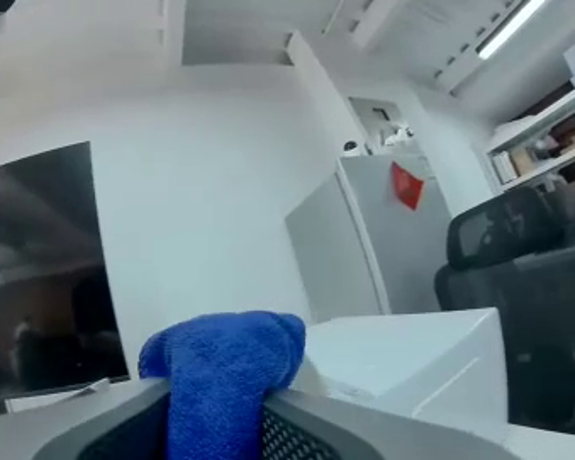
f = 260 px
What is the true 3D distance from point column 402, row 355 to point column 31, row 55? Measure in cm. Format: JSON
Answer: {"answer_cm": 228.3}
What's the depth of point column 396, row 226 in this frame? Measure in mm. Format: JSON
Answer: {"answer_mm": 906}
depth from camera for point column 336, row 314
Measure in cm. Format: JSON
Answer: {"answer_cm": 108.0}
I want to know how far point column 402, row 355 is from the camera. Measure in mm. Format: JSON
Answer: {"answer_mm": 316}
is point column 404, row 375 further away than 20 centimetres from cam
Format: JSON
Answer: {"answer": true}
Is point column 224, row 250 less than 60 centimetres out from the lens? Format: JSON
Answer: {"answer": false}
